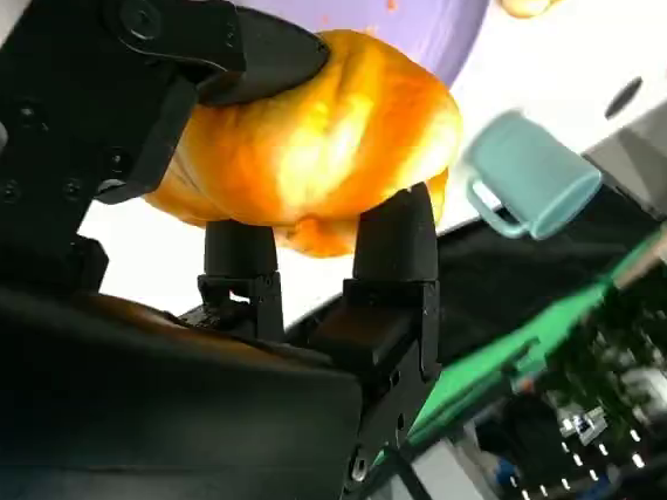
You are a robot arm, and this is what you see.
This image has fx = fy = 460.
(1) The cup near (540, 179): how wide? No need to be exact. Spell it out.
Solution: twelve centimetres
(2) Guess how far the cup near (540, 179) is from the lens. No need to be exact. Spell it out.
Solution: thirty-nine centimetres
